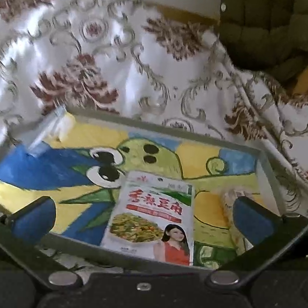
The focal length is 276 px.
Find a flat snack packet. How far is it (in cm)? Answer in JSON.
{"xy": [154, 217], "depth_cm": 30.6}
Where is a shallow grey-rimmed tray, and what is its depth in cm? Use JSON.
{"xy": [167, 129], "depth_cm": 44.9}
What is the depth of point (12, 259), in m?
0.064
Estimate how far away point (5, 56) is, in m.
0.427
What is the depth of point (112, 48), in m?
0.551
